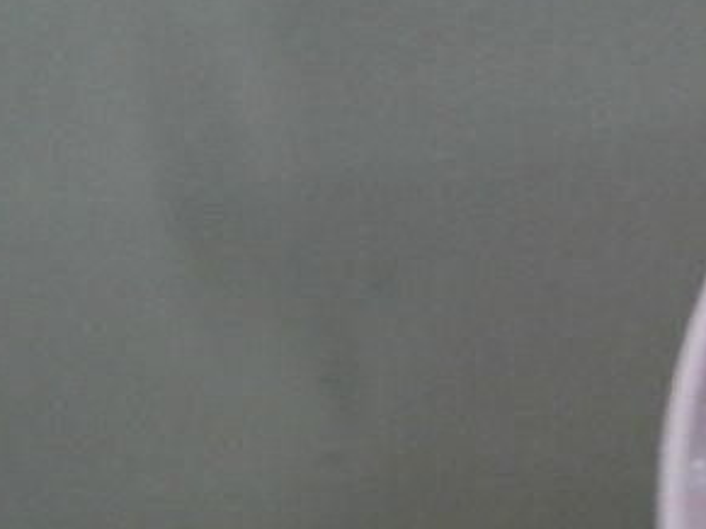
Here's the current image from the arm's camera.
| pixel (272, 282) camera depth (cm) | 30 |
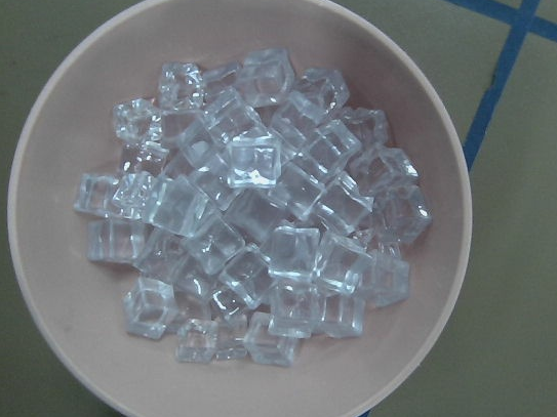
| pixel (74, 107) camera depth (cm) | 23 |
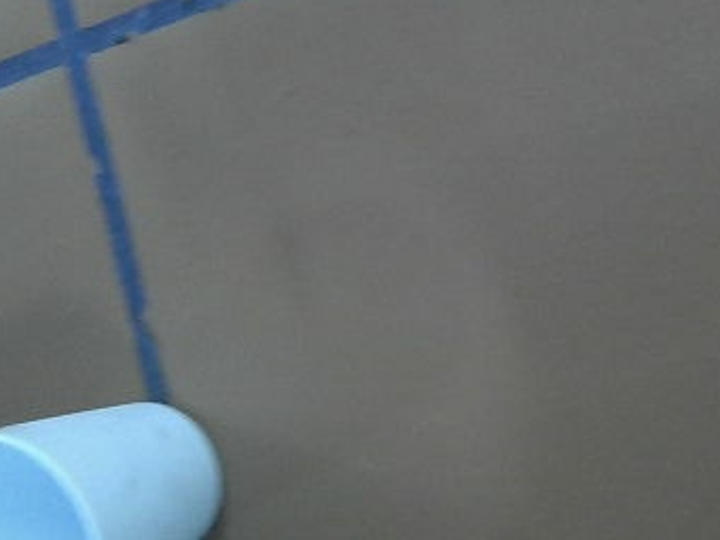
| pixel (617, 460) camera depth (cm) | 31 |
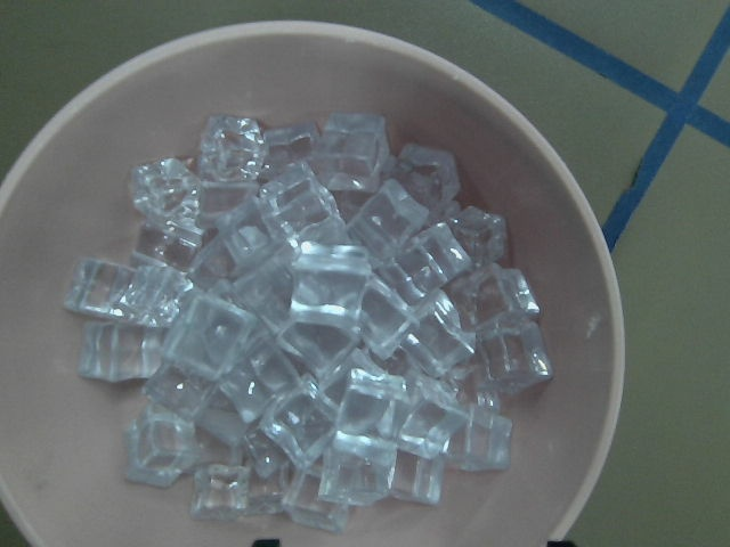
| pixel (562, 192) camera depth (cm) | 16 |
